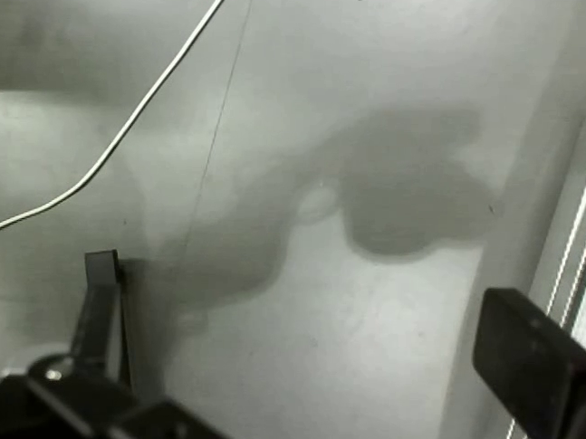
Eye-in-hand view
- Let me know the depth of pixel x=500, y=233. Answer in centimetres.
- Relative to the camera, pixel x=500, y=233 sits at a depth of 122.1 centimetres.
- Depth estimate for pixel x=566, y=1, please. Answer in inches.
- Seen from the camera, pixel x=566, y=1 lies at a depth of 48.1 inches.
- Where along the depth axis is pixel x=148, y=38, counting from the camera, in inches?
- The z-distance from the camera to pixel x=148, y=38 is 52.8 inches.
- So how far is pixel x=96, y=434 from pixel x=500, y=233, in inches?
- The distance separating pixel x=96, y=434 and pixel x=500, y=233 is roughly 46.9 inches.
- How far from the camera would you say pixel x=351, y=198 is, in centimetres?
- Relative to the camera, pixel x=351, y=198 sits at a depth of 126.2 centimetres.
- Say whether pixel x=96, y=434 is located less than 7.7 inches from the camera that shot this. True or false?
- True.
